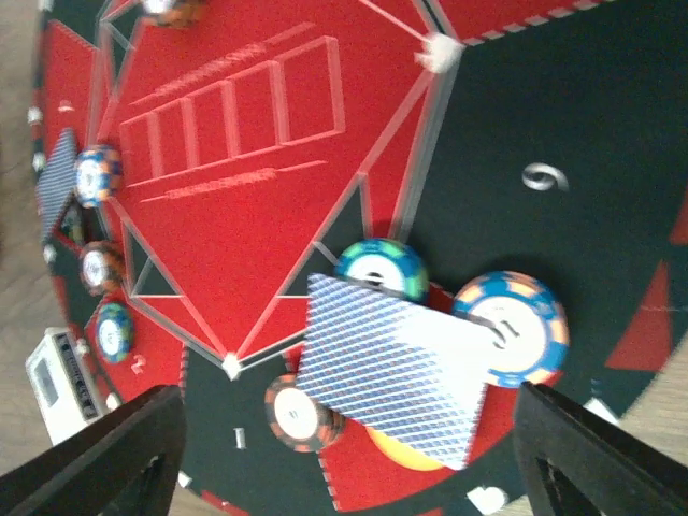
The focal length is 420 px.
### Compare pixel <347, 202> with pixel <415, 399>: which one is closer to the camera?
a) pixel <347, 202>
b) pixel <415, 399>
b)

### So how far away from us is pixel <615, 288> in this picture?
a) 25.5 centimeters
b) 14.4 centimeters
b)

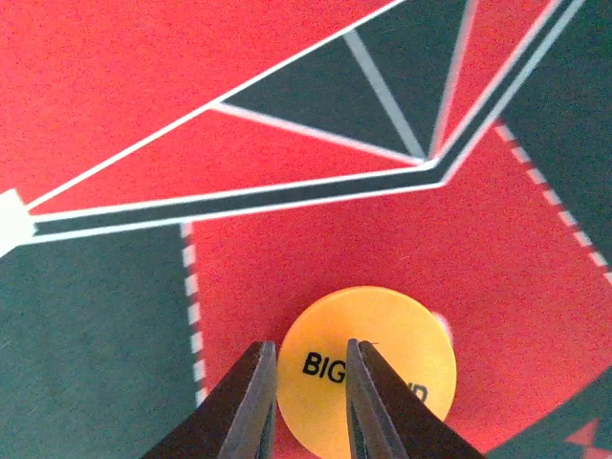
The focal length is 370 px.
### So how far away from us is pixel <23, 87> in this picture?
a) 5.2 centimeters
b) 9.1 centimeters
b)

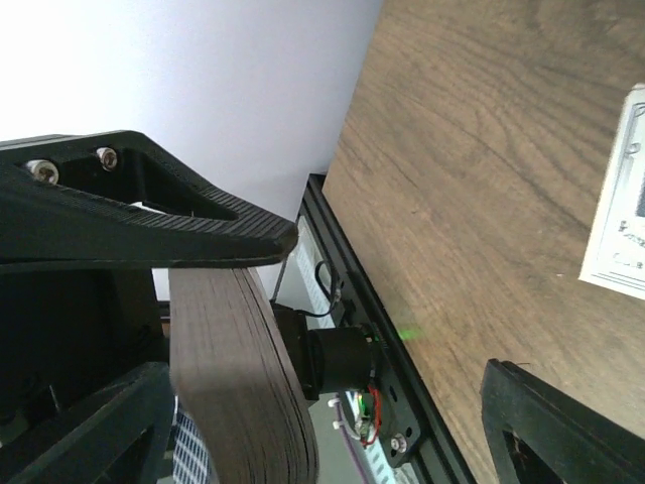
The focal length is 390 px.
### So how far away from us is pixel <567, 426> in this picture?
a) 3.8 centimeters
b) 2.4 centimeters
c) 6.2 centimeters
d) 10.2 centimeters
c)

